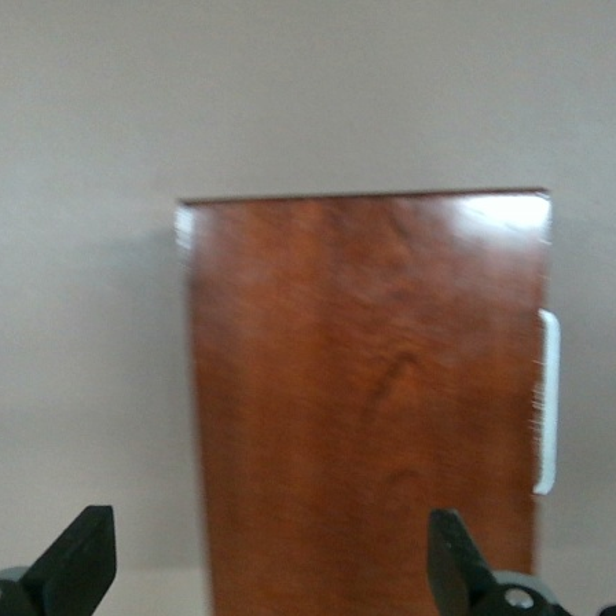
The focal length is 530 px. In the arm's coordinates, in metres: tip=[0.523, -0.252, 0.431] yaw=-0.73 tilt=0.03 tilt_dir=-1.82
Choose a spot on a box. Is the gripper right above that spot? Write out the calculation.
Box: pixel (370, 414)
Where the gripper would land: (286, 386)
Gap right in the image: about 0.061 m
Gap up in the image: about -0.023 m
Image right, in the arm's axes = (cos(yaw), sin(yaw)) = (cos(-0.73), sin(-0.73)) = (0.745, -0.667)
Image up, in the arm's axes = (-sin(yaw), cos(yaw)) = (0.667, 0.745)
Move = gap right * image right + gap up * image up = 0.061 * (0.745, -0.667) + (-0.023) * (0.667, 0.745) = (0.030, -0.058) m
Goal = tip + move = (0.523, -0.252) + (0.030, -0.058) = (0.553, -0.310) m
Distance to move = sqrt(0.030^2 + (-0.058)^2) = 0.065 m
Lined up (within 0.02 m)? 0.065 >= 0.02, so no
